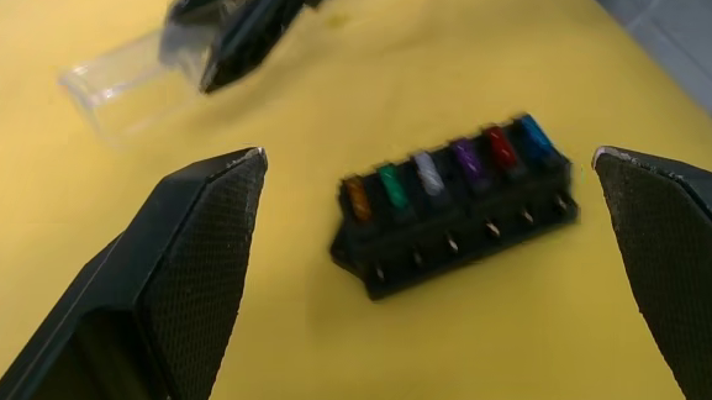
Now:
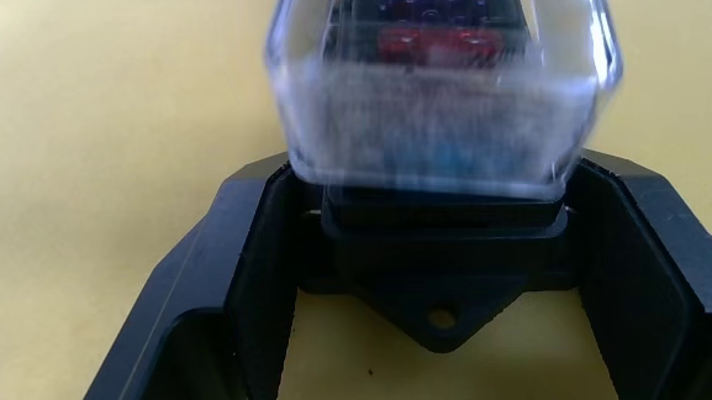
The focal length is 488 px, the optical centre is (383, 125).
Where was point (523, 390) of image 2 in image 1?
out of view
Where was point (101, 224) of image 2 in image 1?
out of view
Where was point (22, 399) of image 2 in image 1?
out of view
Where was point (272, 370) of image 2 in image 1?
on the gripper
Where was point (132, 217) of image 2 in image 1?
out of view
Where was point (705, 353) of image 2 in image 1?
on the gripper
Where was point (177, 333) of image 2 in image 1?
on the gripper
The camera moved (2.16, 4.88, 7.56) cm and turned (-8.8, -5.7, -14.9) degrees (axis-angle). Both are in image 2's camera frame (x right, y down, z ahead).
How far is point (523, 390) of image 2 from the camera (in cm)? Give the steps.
Match in image 1: out of view, so can't triangulate
Depth by eye ≈ 8.1 cm
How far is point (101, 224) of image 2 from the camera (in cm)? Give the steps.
Match in image 1: out of view, so can't triangulate
Depth by eye ≈ 10.5 cm
